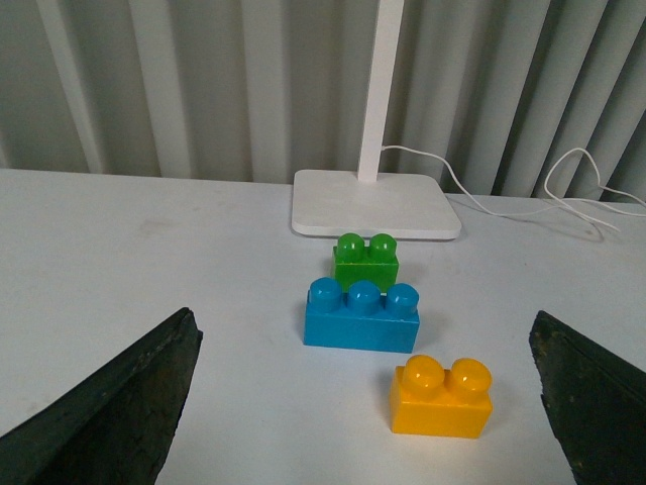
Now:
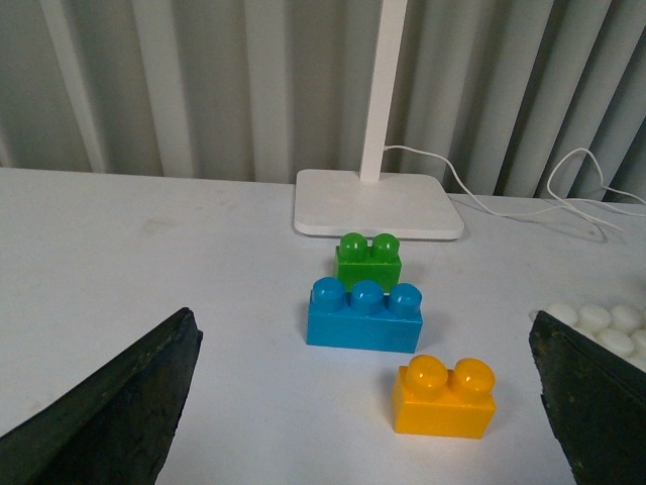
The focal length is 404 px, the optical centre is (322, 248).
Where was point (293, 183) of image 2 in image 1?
[290, 183]
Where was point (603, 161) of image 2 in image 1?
[600, 160]
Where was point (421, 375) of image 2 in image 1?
[418, 375]
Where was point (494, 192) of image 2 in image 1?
[491, 192]
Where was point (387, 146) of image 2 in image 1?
[384, 146]
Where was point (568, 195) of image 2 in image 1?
[565, 195]
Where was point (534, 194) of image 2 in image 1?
[531, 194]
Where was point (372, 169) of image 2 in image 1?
[370, 169]
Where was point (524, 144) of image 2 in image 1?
[521, 144]
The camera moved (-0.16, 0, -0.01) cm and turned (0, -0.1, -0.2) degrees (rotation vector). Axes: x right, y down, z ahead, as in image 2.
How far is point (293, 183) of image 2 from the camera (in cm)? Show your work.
In image 1: (290, 183)
Lens distortion: small
Without the rotation = (290, 183) rotated by (0, 0.1, 0.2) degrees = (291, 183)
Shift in x = 291 − 293 = -2 px, too small to triangulate
Depth by eye ≈ 68.0 cm
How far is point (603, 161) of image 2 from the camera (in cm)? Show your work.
In image 1: (600, 160)
Lens distortion: small
Without the rotation = (600, 160) rotated by (0, 0.1, 0.2) degrees = (601, 161)
Shift in x = 601 − 603 = -2 px, too small to triangulate
Depth by eye ≈ 60.2 cm
